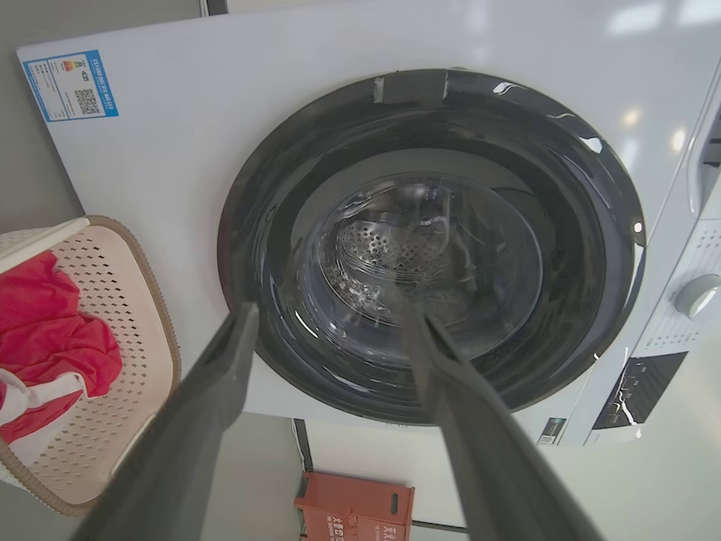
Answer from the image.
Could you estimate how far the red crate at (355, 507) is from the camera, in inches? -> 55.0 inches.
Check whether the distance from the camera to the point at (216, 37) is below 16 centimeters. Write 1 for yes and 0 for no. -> 0
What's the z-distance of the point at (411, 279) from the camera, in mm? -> 522 millimeters.
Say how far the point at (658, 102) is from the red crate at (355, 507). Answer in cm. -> 152.9 centimeters.
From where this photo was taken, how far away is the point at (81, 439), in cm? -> 43.1 centimeters.
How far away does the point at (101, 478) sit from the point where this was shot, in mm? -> 396 millimeters.
